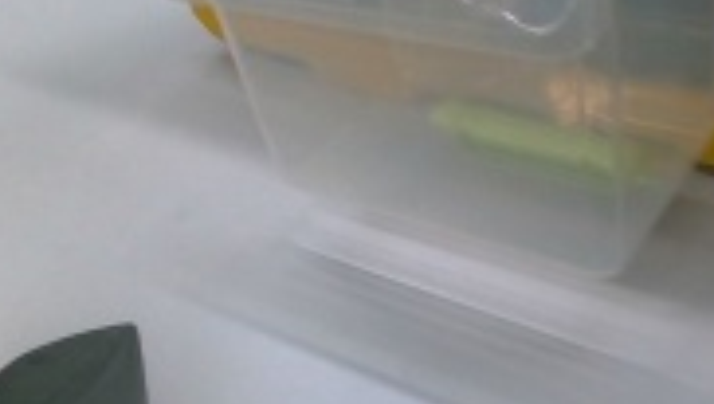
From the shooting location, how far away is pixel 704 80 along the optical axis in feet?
0.715

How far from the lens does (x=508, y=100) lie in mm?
189

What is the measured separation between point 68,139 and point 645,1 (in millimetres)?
269

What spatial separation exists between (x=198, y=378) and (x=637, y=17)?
15.0cm

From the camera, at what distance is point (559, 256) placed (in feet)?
0.691

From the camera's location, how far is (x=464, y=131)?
20.4 centimetres

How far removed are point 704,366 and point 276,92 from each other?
0.134 m

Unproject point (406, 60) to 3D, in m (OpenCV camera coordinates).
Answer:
(0.012, -0.032, 0.202)

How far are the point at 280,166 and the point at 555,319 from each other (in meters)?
0.092

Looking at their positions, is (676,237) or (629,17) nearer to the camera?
(629,17)

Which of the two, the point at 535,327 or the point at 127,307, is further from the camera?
the point at 127,307

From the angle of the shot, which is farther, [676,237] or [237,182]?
[237,182]

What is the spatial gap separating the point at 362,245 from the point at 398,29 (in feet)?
0.348

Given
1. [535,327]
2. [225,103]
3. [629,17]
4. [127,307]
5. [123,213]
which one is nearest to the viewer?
[629,17]

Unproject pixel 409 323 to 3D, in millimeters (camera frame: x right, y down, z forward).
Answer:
(16, 35, 241)

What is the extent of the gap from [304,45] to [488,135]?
0.054 metres

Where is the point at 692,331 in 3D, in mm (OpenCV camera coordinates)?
(89, 34, 214)

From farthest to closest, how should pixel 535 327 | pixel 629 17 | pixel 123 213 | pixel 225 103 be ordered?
pixel 225 103, pixel 123 213, pixel 535 327, pixel 629 17

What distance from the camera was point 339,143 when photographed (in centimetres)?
23.6

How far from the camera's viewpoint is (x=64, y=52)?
45.3 cm

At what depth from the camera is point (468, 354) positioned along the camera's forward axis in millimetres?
225

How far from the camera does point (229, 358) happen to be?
24.5 cm

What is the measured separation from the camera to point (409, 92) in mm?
207
